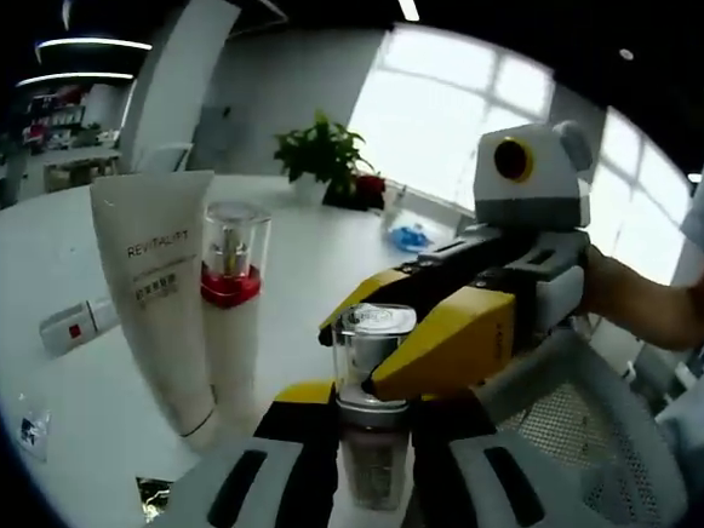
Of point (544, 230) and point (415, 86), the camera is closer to point (544, 230).
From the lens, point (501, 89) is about 164.3 cm away.
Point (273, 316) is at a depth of 31.4 cm.
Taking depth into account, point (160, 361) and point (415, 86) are 255.0 cm apart.
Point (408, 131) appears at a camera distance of 203.6 cm.
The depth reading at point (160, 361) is 8.9 cm.
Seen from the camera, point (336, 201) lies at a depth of 109.6 cm.
